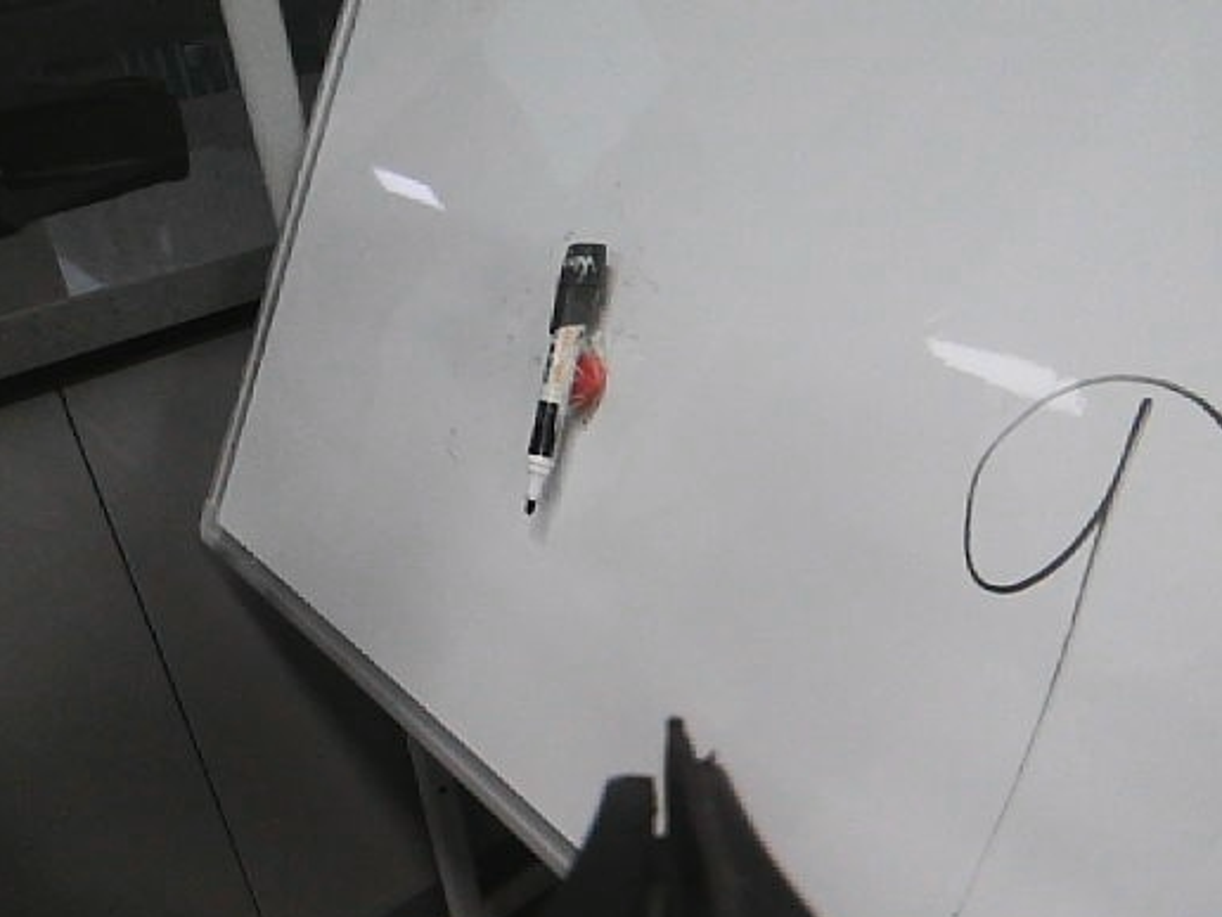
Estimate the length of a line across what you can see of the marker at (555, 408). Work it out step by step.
Actual size ≈ 13.8 cm
Edges: (536, 505), (589, 245)
Size in pixels = √((589 − 536)² + (505 − 245)²) = 265 px
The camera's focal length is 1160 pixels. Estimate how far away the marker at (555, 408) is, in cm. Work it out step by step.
Distance = focal length × actual size ÷ size in pixels = 1160 × 13.8 ÷ 265 = 60.4 cm
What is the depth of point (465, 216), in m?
0.700
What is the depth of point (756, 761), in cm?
51.7
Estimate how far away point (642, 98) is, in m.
0.595
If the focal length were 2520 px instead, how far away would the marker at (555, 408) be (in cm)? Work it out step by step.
Distance = focal length × actual size ÷ size in pixels = 2520 × 13.8 ÷ 265 = 131.2 cm
